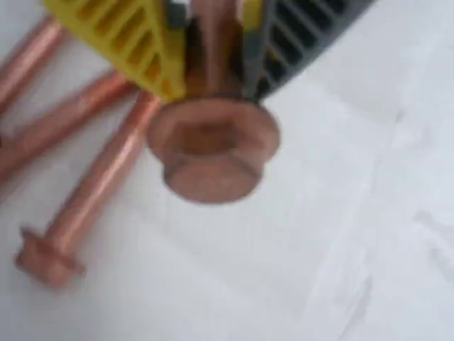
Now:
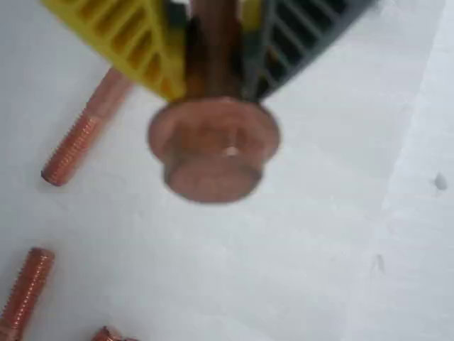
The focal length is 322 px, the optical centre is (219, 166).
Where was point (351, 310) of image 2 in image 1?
out of view
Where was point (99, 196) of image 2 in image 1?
[64, 298]
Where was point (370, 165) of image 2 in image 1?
[359, 307]
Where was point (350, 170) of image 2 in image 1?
[337, 309]
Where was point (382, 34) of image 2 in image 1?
[420, 182]
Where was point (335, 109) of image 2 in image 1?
[341, 252]
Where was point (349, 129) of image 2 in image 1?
[349, 272]
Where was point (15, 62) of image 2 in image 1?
out of view
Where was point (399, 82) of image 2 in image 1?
[417, 235]
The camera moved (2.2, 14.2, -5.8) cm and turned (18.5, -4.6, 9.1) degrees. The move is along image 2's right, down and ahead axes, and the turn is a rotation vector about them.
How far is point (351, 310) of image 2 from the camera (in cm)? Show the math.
Same point in image 1: out of view, so can't triangulate
Estimated depth ~ 23.0 cm
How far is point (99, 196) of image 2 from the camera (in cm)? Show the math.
Same point in image 1: (64, 298)
Lens distortion: small
Without the rotation = (64, 298) rotated by (-18.5, 4.6, -9.1) degrees = (99, 463)
Parallax in y = 463 - 196 = 267 px
Pixels from centre = 463 - 166 = 297 px
Depth = (focal length * move down - pixels from centre * move ahead) / parallax = (322 * 14.2 - 297 * (-5.8)) / 267 = (4572.4 - (-1722.6)) / 267 = 6295 / 267 = 23.6 cm
